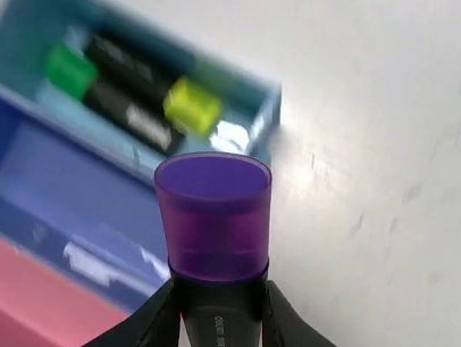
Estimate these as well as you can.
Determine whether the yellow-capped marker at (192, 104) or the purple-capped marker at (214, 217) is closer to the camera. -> purple-capped marker
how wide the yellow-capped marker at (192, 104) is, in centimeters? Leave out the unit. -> 3.7
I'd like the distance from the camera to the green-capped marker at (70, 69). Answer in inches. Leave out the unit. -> 11.8
